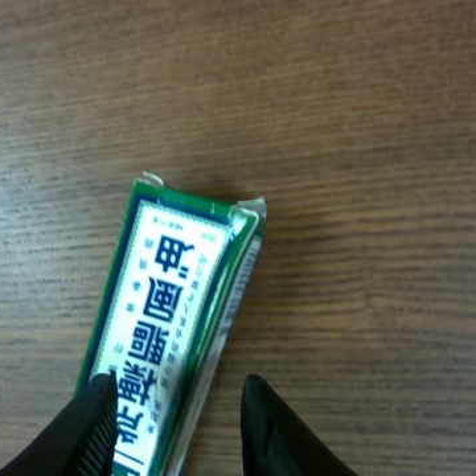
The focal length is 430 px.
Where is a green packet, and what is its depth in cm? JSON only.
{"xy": [189, 243], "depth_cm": 9.9}
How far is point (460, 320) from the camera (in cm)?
11.2
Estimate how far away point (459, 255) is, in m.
0.113
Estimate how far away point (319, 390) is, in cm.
12.0
